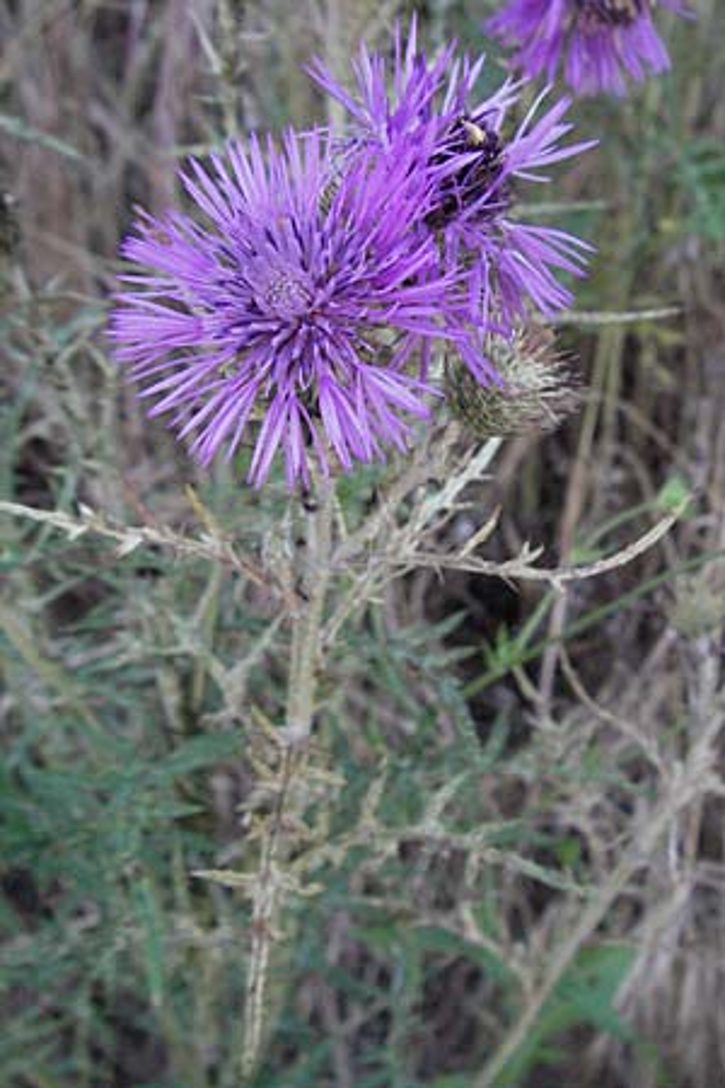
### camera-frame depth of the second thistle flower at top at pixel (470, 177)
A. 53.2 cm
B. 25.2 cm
B

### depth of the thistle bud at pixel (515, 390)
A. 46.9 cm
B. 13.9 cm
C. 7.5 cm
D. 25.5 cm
D

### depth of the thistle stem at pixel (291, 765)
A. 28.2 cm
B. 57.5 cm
A

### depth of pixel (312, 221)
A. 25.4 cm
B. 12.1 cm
A

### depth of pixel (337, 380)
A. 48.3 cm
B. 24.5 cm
B

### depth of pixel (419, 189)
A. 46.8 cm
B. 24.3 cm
B

